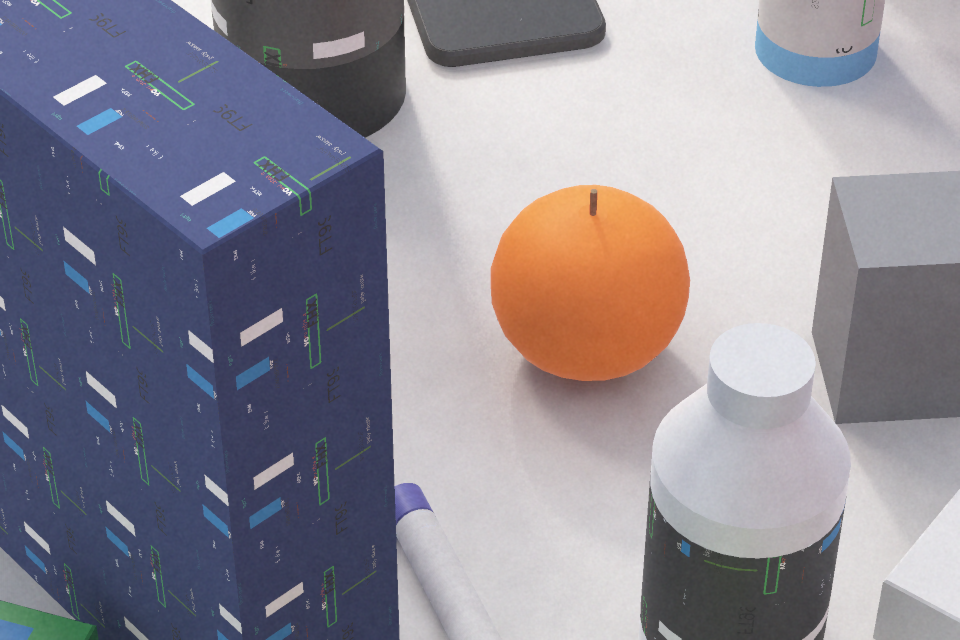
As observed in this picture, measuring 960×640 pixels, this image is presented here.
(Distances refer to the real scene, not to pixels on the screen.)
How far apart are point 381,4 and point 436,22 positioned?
80 mm

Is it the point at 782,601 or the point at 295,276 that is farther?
the point at 782,601

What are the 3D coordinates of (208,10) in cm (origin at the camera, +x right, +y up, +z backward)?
(-11.5, 13.1, -102.2)

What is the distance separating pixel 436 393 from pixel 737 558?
18.5cm

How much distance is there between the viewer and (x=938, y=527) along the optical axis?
771mm

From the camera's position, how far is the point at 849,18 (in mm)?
962

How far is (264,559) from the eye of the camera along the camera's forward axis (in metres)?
0.665

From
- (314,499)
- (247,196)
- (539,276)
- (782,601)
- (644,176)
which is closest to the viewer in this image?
(247,196)

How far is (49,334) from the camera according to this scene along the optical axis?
677 mm

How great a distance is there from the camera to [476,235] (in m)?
0.918

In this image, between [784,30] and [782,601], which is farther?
[784,30]

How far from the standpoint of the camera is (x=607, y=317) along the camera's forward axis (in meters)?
0.818

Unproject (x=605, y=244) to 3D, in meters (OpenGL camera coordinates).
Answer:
(0.043, 0.026, -0.820)

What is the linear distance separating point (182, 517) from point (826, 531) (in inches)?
7.40

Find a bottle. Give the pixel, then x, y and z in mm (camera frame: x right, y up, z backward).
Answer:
(745, 499), at (76, -51, -689)

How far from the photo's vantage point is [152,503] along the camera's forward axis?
68.0 cm

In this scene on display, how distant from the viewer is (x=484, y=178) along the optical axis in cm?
94.2

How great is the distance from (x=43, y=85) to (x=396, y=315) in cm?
28.1
